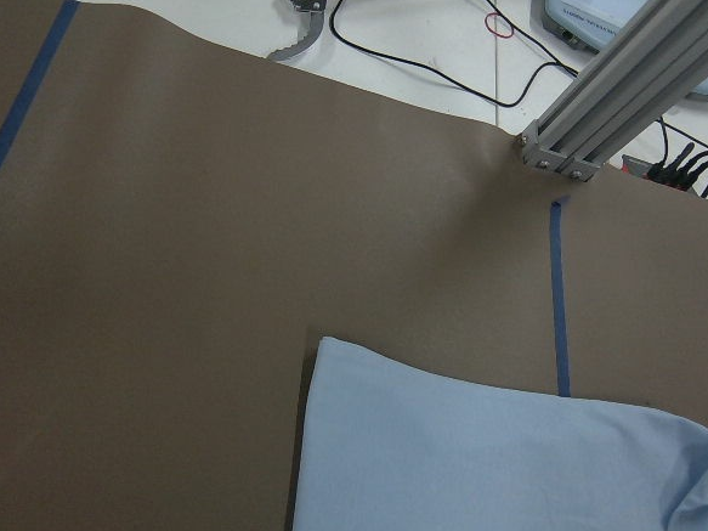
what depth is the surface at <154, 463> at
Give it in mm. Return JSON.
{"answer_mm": 307}
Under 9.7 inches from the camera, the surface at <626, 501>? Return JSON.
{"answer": false}
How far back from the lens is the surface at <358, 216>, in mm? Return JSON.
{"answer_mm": 410}
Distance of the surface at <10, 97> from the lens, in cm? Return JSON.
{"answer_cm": 36.8}
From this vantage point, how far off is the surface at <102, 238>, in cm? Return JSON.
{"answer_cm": 34.9}
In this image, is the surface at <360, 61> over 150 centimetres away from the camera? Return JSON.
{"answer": false}
